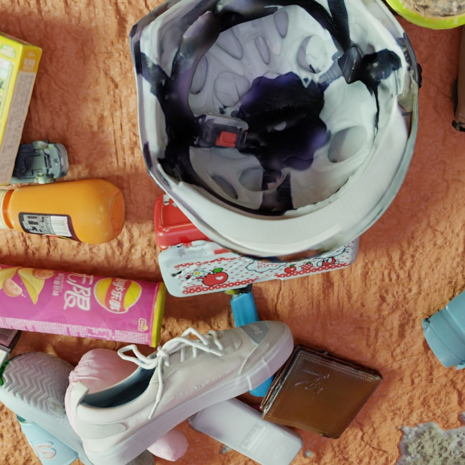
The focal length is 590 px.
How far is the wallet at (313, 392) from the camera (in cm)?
71.0
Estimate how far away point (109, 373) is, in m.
0.640
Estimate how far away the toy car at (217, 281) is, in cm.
64.6
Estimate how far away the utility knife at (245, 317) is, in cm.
69.3
